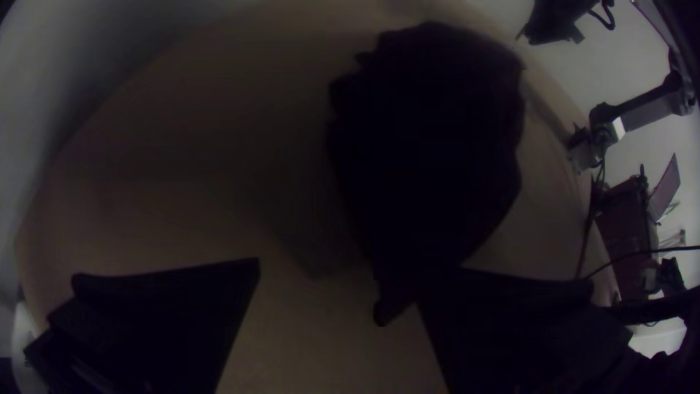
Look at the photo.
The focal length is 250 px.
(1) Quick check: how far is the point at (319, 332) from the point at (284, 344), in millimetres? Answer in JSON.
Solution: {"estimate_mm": 34}
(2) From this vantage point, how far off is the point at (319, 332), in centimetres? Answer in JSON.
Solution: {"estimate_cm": 21.2}
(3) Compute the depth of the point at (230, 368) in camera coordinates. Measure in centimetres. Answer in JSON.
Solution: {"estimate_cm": 19.0}
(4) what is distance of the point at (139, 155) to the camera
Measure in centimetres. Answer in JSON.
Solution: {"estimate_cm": 24.1}
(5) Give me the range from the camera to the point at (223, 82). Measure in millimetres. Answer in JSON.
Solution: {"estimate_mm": 284}
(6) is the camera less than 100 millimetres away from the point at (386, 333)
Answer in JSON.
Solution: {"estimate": false}
